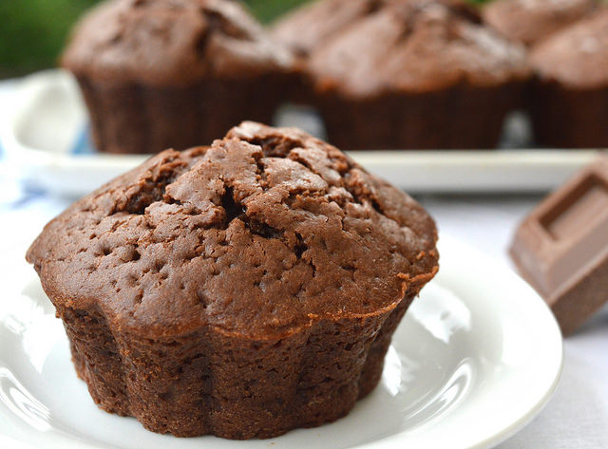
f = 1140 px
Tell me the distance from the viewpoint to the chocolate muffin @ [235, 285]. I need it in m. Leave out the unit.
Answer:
0.206
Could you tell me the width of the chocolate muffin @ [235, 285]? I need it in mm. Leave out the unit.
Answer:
73
